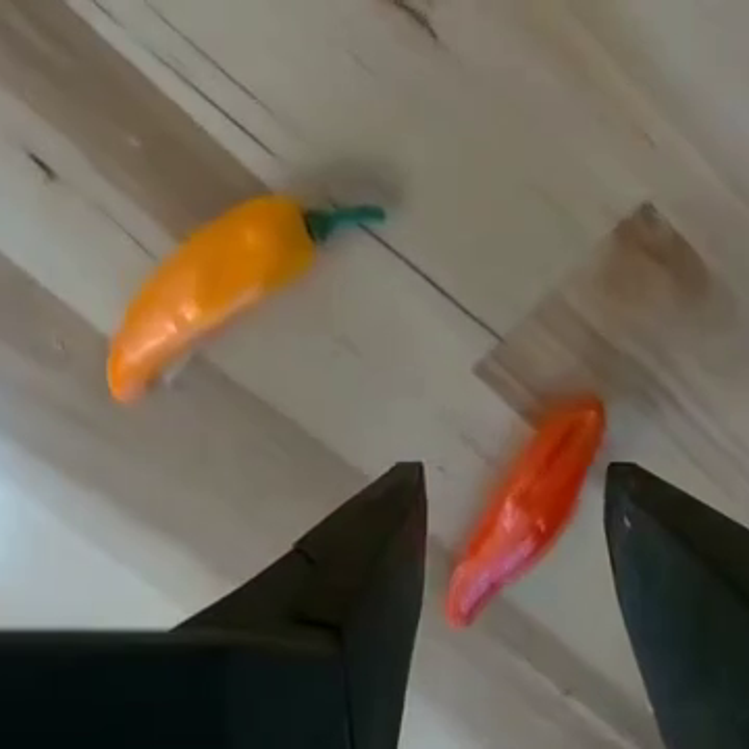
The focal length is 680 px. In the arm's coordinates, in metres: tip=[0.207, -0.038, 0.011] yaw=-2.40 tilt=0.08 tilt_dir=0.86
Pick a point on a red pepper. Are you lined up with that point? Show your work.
Red pepper: pixel (533, 500)
Where the gripper would land: (524, 450)
Error right in the image ≈ 0.002 m
Error up in the image ≈ -0.008 m
Image right, in the arm's axes = (cos(yaw), sin(yaw)) = (cos(-2.40), sin(-2.40)) = (-0.737, -0.675)
Image up, in the arm's axes = (-sin(yaw), cos(yaw)) = (0.675, -0.737)
Move = error right * image right + error up * image up = 0.002 * (-0.737, -0.675) + (-0.008) * (0.675, -0.737) = (-0.007, 0.005) m
New position = tip + move = (0.207, -0.038) + (-0.007, 0.005) = (0.200, -0.033) m
Distance to move = sqrt((-0.007)^2 + 0.005^2) = 0.009 m
Lined up (within 0.02 m)? 0.009 < 0.02, so yes
